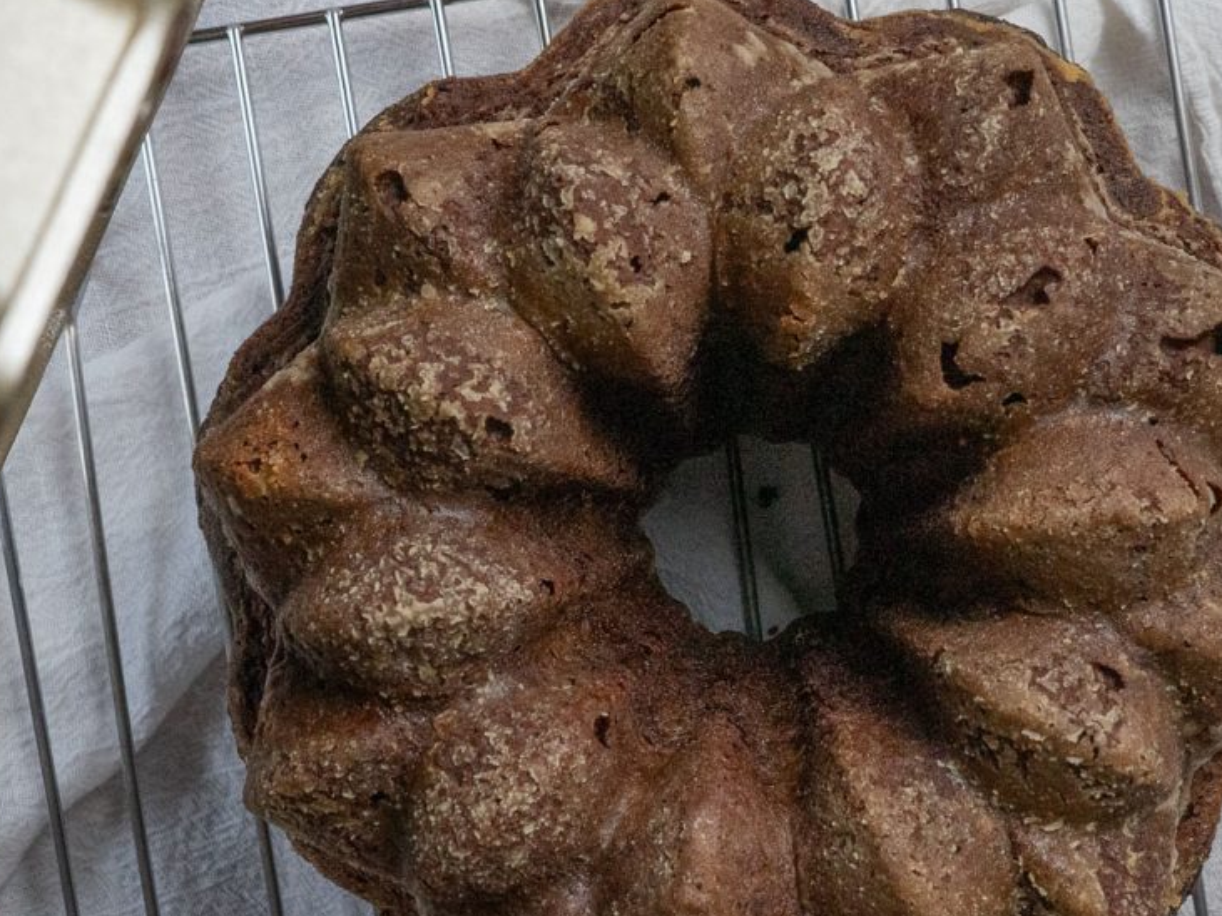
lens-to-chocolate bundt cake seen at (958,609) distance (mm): 520
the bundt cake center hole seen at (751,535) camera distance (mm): 620
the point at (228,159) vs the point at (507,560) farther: point at (228,159)
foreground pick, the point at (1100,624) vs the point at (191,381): point at (1100,624)
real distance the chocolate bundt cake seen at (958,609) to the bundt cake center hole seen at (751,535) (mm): 108
